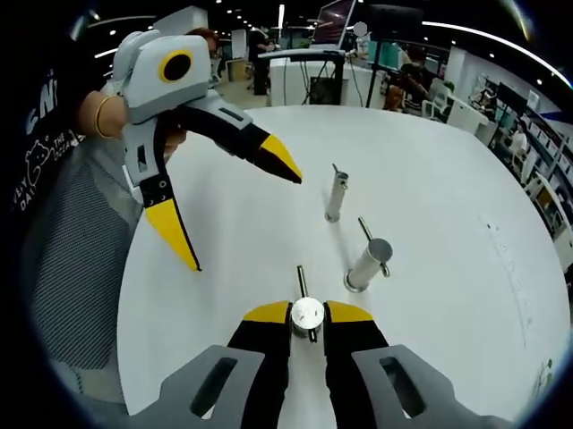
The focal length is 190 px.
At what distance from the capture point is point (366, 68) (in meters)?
1.422

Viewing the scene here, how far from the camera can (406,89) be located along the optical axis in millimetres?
1553

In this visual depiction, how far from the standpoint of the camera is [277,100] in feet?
5.610

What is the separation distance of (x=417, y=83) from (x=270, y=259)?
247.1 cm

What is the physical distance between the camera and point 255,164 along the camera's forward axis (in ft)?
0.519

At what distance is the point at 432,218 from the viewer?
0.746 feet

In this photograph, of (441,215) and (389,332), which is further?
(441,215)

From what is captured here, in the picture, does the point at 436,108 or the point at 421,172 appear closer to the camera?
the point at 421,172

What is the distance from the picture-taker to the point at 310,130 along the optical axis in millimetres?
369

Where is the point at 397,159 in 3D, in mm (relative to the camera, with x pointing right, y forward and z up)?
(191, 317, 113)

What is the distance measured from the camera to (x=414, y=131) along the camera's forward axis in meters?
0.423

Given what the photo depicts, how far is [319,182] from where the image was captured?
0.866ft

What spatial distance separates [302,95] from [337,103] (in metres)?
1.195

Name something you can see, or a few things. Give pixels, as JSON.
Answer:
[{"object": "cotter pin", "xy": [302, 280]}]

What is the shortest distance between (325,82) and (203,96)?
1.983 meters

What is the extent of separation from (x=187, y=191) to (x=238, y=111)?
0.163 m

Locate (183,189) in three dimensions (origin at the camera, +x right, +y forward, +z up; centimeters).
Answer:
(-17.8, 25.4, 4.4)

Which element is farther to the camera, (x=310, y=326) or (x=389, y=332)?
(x=389, y=332)
